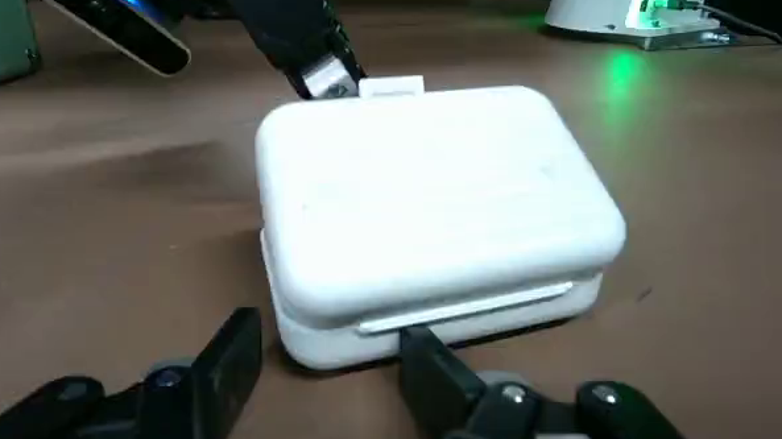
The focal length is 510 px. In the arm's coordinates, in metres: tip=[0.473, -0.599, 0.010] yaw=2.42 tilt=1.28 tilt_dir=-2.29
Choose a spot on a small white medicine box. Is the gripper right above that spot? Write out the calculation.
Small white medicine box: at (455, 212)
Spot straight below the gripper: (335, 332)
Offset right in the picture: about 0.036 m
Offset up in the picture: about 0.010 m
Picture right, in the arm's axes = (cos(yaw), sin(yaw)) = (cos(2.42), sin(2.42)) = (-0.751, 0.661)
Picture up, in the arm's axes = (-sin(yaw), cos(yaw)) = (-0.661, -0.751)
Move = offset right * picture right + offset up * picture up = 0.036 * (-0.751, 0.661) + 0.010 * (-0.661, -0.751) = (-0.034, 0.016) m
Target = tip + move = (0.473, -0.599) + (-0.034, 0.016) = (0.439, -0.583) m
Distance to move = sqrt((-0.034)^2 + 0.016^2) = 0.038 m
Lined up (within 0.02 m)? 0.038 >= 0.02, so no
